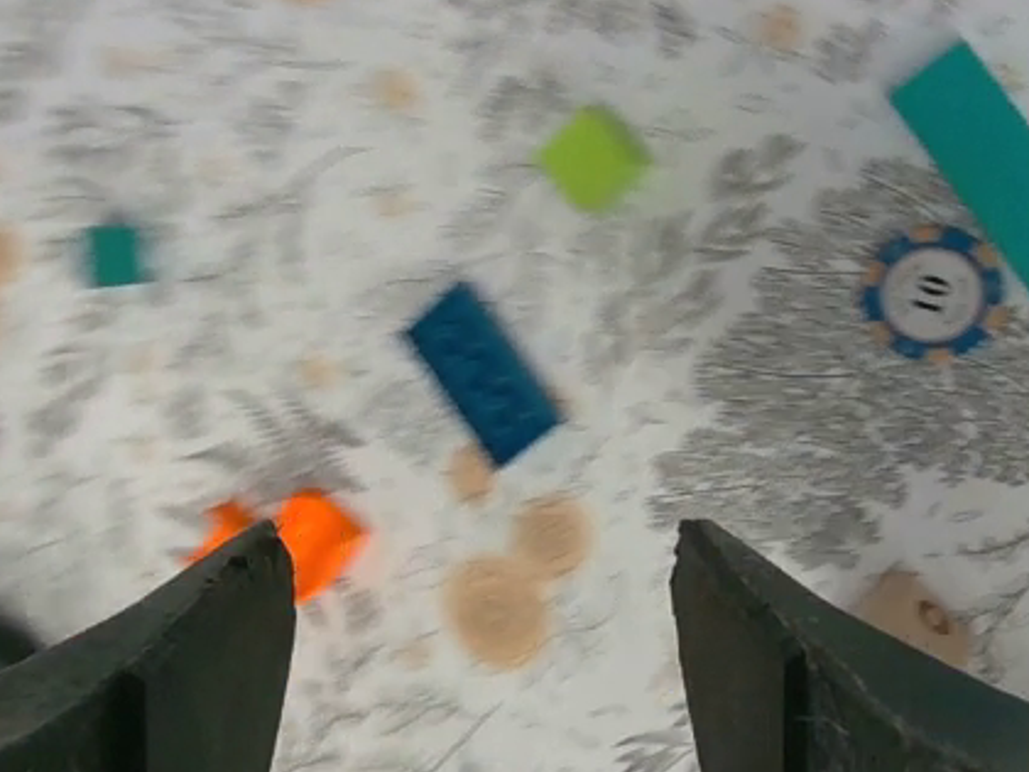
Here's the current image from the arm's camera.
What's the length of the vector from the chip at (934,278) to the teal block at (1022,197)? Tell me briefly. Around 34 millimetres, point to point.
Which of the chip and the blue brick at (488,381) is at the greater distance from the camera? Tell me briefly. My answer is the blue brick.
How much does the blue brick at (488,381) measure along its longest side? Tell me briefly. 62 millimetres or so.
